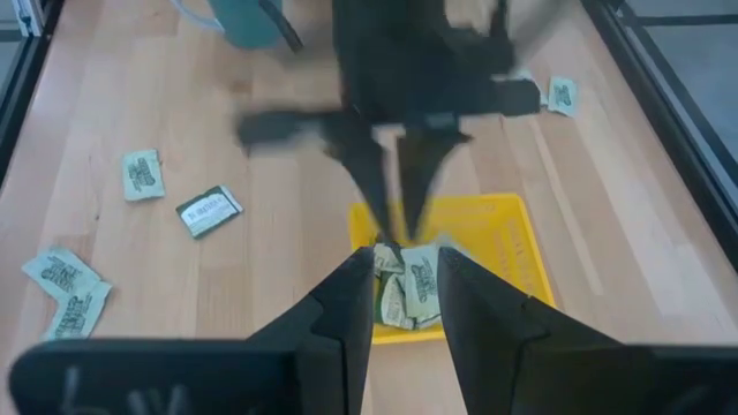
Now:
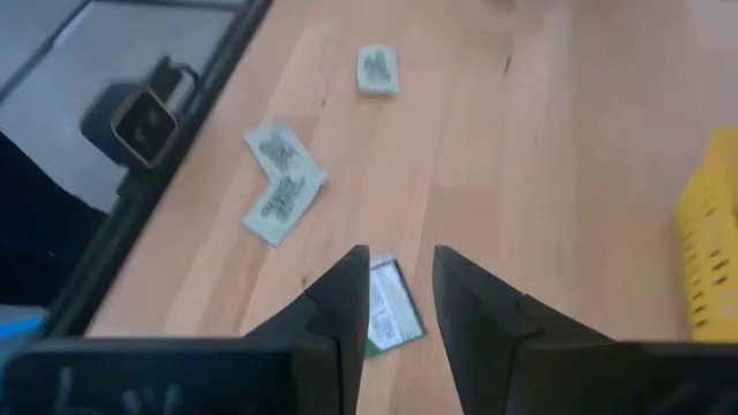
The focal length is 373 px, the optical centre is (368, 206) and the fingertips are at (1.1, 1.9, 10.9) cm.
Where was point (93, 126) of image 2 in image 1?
out of view
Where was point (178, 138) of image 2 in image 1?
out of view
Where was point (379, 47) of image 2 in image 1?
[141, 153]
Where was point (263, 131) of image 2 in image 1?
[42, 260]
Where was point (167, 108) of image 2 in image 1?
out of view
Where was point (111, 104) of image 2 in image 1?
out of view
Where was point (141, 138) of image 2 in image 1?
out of view
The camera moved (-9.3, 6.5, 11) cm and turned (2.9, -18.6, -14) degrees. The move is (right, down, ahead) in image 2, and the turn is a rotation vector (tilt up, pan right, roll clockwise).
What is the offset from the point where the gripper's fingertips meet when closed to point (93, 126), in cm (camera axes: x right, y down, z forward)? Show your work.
Same point in image 1: out of view, so can't triangulate
Estimated depth ≈ 23.2 cm
Right of the camera ≈ -17.3 cm
Down from the camera ≈ -5.1 cm
Offset = (right, down, depth) − fingertips = (-17.3, -5.1, 23.2) − (1.1, 1.9, 10.9) = (-18.4, -7.0, 12.3) cm
Is that point where the fingertips would close? no
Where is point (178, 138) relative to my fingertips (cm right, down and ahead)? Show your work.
Same point in image 1: out of view, so can't triangulate
Estimated depth ≈ 28.2 cm
Right of the camera = (x − centre x) × depth ÷ focal length = (178 − 368) × 28.2 ÷ 373 = -14.4 cm
Down from the camera = (y − centre y) × depth ÷ focal length = (138 − 206) × 28.2 ÷ 373 = -5.1 cm
Offset = (right, down, depth) − fingertips = (-14.4, -5.1, 28.2) − (1.1, 1.9, 10.9) = (-15.5, -7.0, 17.3) cm
Is that point where the fingertips would close? no
